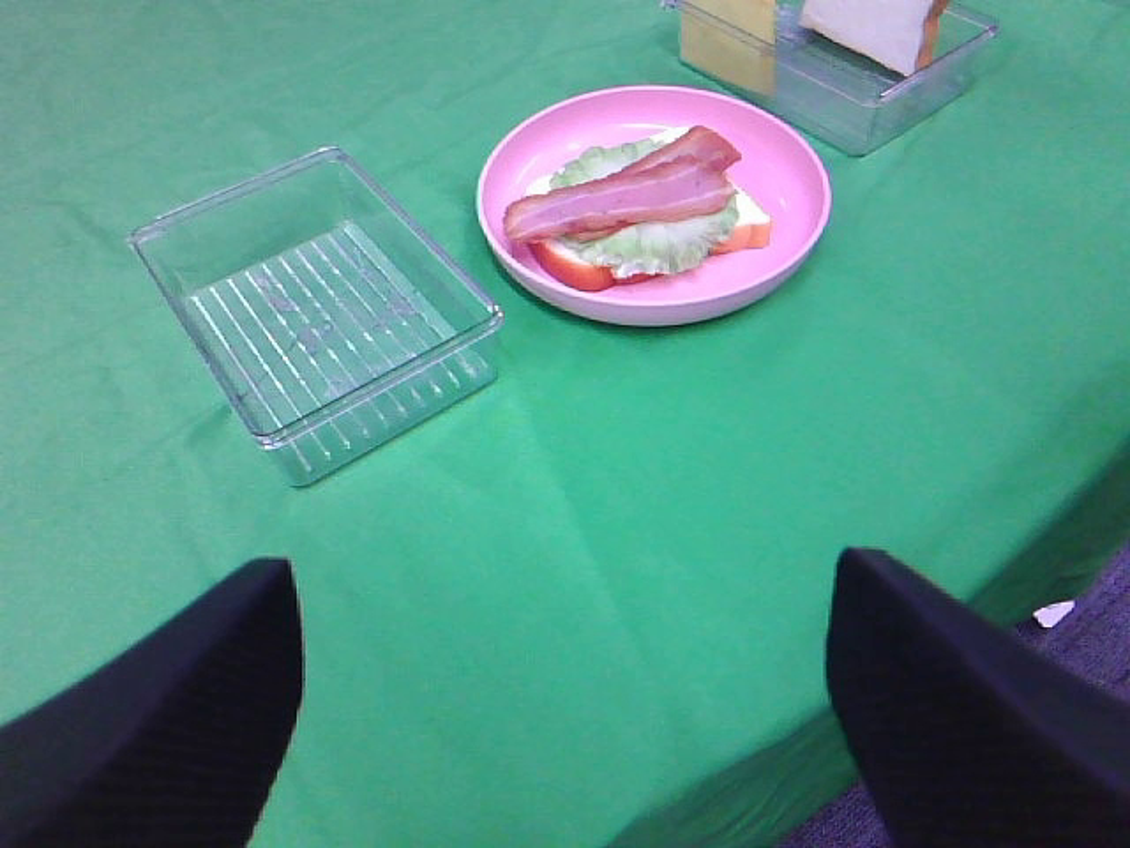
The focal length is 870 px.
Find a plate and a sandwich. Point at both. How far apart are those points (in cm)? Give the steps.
Plate: at (783, 172), depth ≈ 55.0 cm
Sandwich: at (638, 211), depth ≈ 50.7 cm
Gap in the image plane ≈ 10.0 cm
Depth gap = 55.0 - 50.7 = 4.3 cm
Total distance = √(gap in the image plane² + depth gap²) = √(10.0² + 4.3²) = 10.9 cm
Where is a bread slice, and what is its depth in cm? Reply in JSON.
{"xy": [888, 30], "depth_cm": 62.6}
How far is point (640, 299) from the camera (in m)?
0.495
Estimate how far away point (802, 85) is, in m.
0.590
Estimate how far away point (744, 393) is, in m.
0.457
